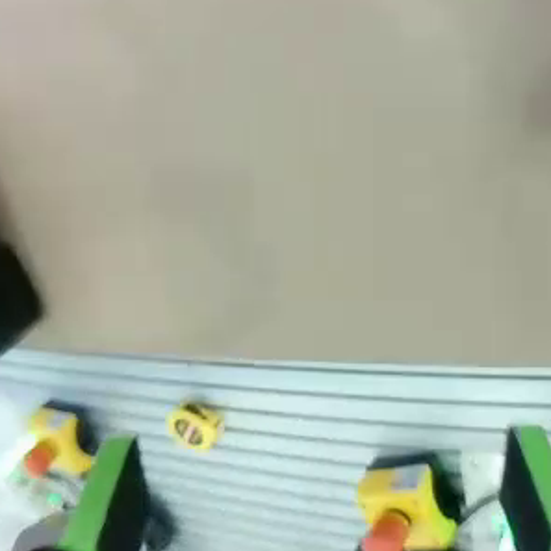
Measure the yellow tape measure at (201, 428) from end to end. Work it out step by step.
True size ≈ 5.6 cm
Endpoints: (176, 410), (216, 440)
Size in the image = sqrt((216 - 176)^2 + (440 - 410)^2) = 50 px
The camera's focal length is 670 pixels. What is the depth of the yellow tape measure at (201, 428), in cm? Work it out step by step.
Distance = focal length * true size / size in the image = 670 * 5.6 / 50 = 75.0 cm
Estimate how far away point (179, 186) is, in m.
0.424
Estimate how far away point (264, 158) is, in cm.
38.7
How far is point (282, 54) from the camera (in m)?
0.351
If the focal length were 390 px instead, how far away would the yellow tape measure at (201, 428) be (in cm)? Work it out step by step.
Distance = focal length * true size / size in the image = 390 * 5.6 / 50 = 43.7 cm
